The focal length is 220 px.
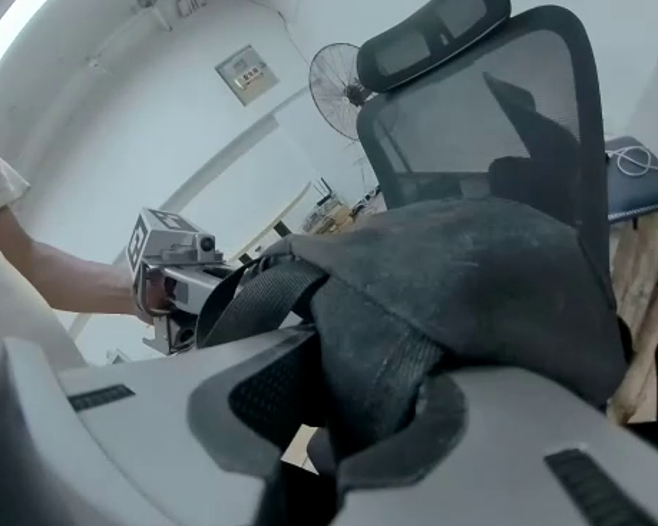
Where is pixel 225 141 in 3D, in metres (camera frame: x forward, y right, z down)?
(1.847, -1.071, -1.195)

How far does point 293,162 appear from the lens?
2158 mm

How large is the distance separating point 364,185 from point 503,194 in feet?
7.429

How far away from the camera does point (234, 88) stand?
1645 millimetres

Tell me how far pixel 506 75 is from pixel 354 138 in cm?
160.8

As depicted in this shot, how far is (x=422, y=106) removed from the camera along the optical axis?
353 mm

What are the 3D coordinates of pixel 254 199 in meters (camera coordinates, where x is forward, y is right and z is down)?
(2.207, -0.817, -0.665)

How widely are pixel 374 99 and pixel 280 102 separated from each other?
1970 mm

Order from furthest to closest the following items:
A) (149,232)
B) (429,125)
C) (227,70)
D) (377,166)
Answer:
1. (227,70)
2. (377,166)
3. (429,125)
4. (149,232)

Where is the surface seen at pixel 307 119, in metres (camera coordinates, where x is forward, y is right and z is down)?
(1.969, -0.244, -1.512)

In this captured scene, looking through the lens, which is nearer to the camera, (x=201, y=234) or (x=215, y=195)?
(x=201, y=234)

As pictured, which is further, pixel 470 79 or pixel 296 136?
pixel 296 136

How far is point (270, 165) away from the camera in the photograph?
6.927 ft

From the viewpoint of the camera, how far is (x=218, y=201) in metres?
2.110

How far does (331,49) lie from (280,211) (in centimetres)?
113.2

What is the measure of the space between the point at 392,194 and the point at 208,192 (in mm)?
2188

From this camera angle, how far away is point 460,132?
318 mm

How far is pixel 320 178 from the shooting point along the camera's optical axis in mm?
2223

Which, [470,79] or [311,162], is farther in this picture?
[311,162]

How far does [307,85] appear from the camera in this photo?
5.937 feet

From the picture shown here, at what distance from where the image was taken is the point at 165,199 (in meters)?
1.894

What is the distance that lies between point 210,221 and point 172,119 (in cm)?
114.7

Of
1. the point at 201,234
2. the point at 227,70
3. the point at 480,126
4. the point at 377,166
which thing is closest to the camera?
the point at 201,234
